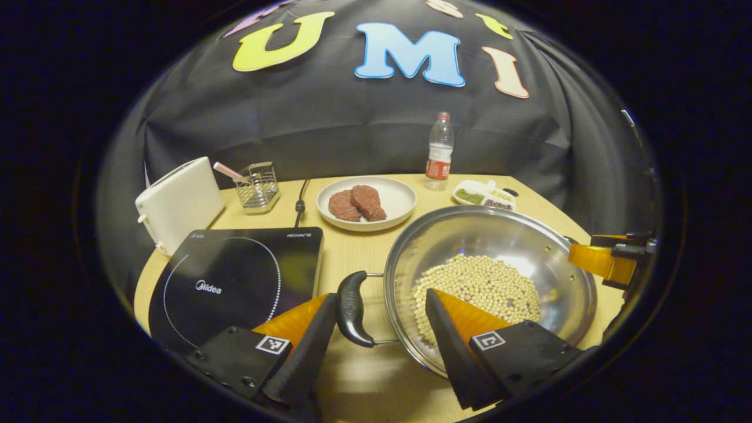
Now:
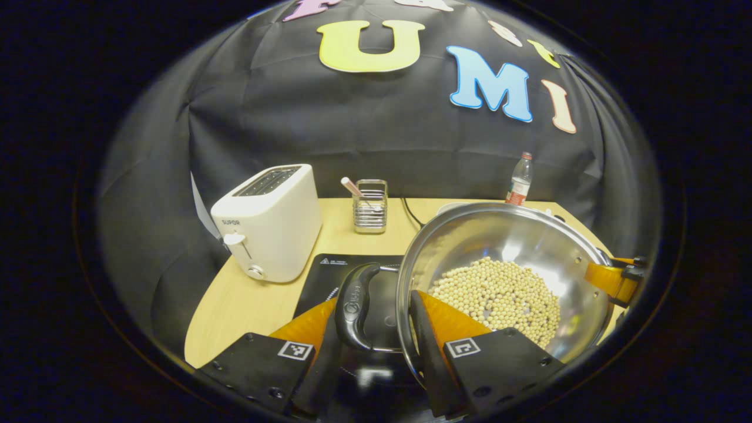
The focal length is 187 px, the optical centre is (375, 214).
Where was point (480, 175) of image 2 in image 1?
[400, 149]
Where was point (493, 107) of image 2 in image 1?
[409, 73]
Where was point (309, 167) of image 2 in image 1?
[204, 159]
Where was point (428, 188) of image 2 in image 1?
[338, 168]
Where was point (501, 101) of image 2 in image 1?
[420, 67]
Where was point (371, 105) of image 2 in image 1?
[270, 94]
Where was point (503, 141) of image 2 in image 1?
[425, 108]
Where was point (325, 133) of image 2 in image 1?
[235, 127]
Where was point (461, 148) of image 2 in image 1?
[369, 120]
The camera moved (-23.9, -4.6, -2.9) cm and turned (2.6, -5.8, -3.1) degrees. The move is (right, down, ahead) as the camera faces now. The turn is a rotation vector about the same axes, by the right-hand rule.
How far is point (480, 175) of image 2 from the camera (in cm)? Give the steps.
In image 1: (400, 149)
Lens distortion: too large to triangulate
Depth by eye ≈ 60.2 cm
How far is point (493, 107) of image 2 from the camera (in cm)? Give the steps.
In image 1: (409, 73)
Lens distortion: too large to triangulate
Depth by eye ≈ 44.9 cm
